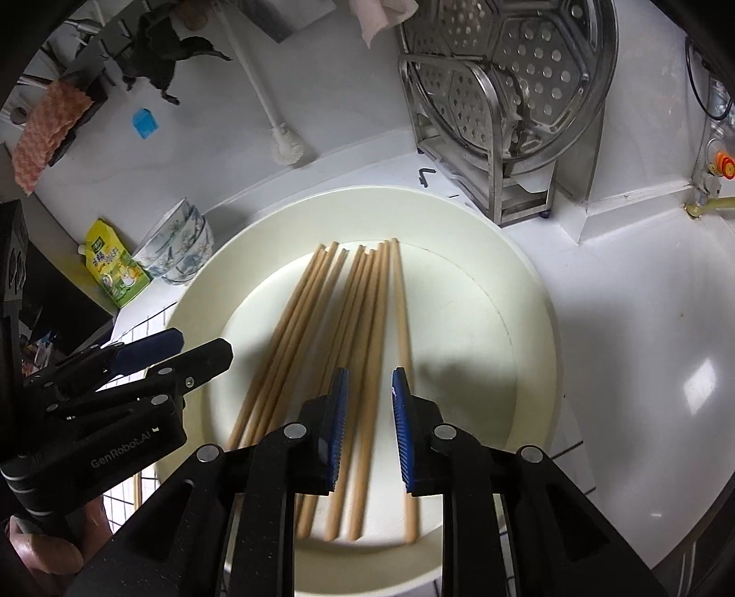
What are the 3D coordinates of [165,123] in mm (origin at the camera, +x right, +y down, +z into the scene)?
(-296, -275, 258)

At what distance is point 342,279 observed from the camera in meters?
0.248

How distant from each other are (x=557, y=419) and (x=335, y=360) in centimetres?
15.2

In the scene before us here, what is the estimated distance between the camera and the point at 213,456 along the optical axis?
6.4 centimetres

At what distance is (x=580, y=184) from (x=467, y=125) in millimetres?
128

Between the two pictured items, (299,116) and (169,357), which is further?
(299,116)

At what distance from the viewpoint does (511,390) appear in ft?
0.530

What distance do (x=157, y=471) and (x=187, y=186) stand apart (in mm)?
412

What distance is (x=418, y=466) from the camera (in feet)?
0.229

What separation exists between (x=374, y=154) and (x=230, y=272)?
285 mm

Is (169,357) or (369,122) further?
(369,122)

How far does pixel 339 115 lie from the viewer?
1.096ft

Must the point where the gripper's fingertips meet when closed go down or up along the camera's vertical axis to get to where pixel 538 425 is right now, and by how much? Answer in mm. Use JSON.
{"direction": "down", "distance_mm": 18}

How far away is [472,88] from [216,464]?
0.305 metres

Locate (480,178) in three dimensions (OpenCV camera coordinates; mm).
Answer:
(125, -151, 274)

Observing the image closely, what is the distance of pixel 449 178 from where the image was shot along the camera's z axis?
32.6 centimetres

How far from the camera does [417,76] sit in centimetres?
26.1

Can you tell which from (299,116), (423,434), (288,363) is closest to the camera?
(423,434)

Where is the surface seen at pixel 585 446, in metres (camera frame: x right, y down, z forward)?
(0.154, 0.095, 0.141)

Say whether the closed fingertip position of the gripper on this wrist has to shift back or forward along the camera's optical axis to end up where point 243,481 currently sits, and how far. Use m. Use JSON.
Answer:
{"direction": "back", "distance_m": 0.065}

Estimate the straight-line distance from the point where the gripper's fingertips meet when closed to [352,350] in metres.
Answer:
0.081

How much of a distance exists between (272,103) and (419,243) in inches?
11.53

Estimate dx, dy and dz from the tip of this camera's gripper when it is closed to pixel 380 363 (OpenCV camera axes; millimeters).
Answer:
(7, -1, 68)

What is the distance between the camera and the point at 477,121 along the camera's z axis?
210 millimetres

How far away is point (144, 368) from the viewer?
0.138 meters

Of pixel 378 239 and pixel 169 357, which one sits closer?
pixel 169 357

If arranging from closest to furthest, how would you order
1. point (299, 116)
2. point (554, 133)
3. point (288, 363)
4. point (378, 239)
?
point (554, 133)
point (288, 363)
point (378, 239)
point (299, 116)
